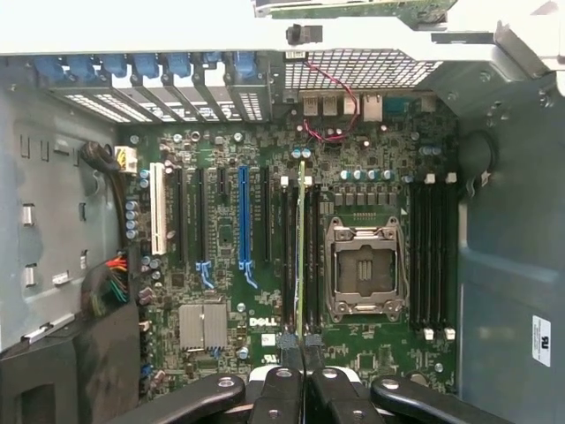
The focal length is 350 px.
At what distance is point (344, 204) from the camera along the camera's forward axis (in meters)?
0.336

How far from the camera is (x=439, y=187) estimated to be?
0.333 m

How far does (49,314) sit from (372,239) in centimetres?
26.6

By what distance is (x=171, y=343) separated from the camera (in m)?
0.341

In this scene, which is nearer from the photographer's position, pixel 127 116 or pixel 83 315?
pixel 83 315

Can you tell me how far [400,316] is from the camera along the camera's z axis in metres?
0.340

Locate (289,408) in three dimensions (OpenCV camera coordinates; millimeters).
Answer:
(2, 48, 85)

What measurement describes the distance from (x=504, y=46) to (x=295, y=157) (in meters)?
0.184

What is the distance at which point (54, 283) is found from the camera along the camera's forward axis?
0.241 metres

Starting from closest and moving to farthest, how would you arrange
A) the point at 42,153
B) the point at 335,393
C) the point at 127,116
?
the point at 335,393 < the point at 42,153 < the point at 127,116

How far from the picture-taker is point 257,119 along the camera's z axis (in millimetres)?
319

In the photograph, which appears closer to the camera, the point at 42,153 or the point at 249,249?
the point at 42,153

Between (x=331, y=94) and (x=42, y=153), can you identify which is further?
(x=331, y=94)

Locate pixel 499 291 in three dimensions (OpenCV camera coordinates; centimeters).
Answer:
(17.5, 6.1, 27.7)

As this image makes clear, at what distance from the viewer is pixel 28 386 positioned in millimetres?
203

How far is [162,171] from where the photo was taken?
1.081ft

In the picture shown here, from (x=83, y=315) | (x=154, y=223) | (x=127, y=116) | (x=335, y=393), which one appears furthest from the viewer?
(x=154, y=223)

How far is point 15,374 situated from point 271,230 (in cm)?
21.3

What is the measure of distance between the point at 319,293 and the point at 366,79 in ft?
0.645

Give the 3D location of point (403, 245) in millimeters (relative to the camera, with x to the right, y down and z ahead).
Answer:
(117, 28, 336)

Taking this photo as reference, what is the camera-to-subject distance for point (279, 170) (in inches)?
13.20

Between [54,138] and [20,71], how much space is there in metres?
0.047

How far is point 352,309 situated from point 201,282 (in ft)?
0.488
